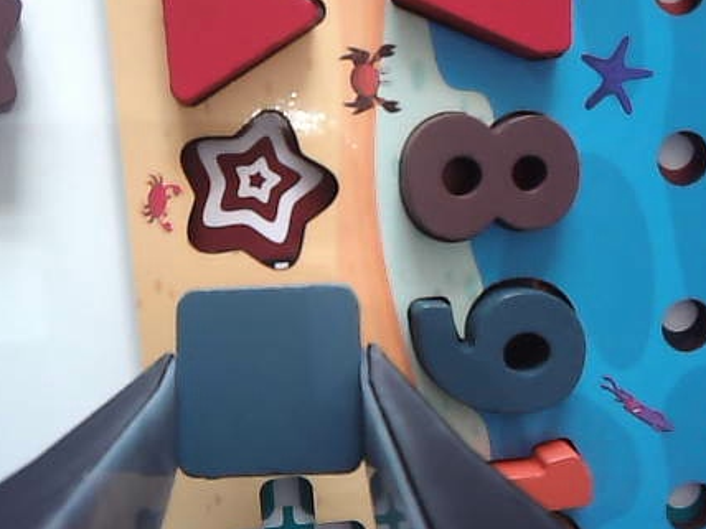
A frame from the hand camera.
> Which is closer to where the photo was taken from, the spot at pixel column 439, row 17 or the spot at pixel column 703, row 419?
spot at pixel column 439, row 17
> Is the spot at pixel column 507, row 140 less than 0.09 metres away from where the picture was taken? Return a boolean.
false
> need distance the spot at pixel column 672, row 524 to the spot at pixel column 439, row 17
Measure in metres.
0.138
